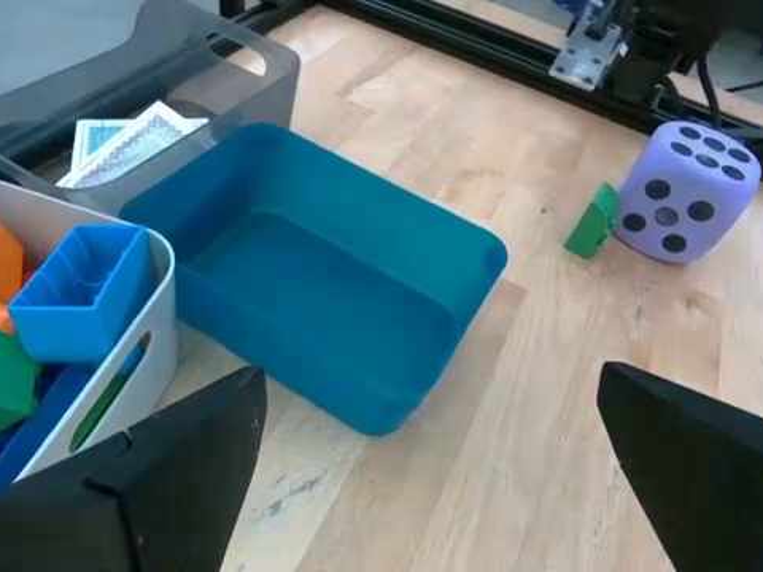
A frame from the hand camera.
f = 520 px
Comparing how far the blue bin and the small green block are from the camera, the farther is the small green block.
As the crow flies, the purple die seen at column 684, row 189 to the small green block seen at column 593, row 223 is 7 centimetres.
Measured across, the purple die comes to 8 centimetres.
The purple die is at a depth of 37 centimetres.
